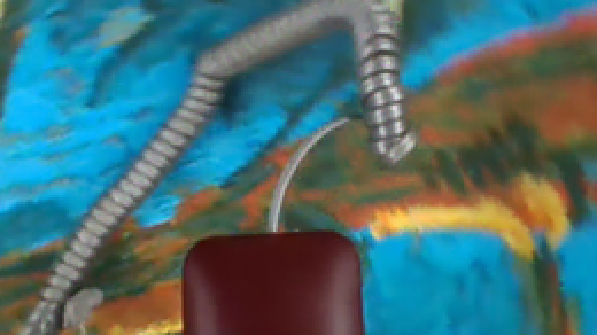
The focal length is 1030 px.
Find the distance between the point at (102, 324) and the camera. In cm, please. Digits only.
36.8
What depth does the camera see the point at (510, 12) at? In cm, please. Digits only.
37.0
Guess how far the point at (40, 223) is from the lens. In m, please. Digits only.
0.365
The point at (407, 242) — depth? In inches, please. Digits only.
14.7
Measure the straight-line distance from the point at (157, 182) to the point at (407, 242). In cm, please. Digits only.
9.2
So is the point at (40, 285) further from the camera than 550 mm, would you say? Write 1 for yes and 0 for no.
0
